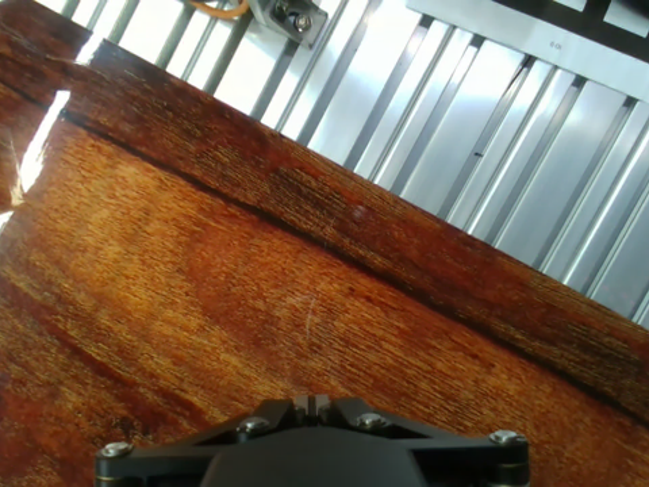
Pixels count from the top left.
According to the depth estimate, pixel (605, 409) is 46 cm from the camera.
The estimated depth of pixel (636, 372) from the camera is 46 cm.
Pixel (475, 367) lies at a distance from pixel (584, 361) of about 8 cm.
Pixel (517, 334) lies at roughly 46 cm from the camera.
